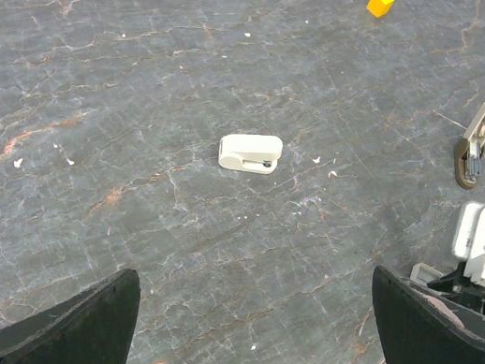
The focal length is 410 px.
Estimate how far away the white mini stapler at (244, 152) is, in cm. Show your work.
Actual span ~ 6.5 cm
Edge pixels: (219, 151), (280, 155)
Span in pixels = sqrt((280 - 219)**2 + (155 - 151)**2) = 61 px
Depth = focal length * actual span / span in pixels = 410 * 6.5 / 61 = 43.7 cm
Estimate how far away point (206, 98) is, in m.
0.475
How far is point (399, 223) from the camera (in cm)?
46.8
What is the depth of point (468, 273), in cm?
24.8
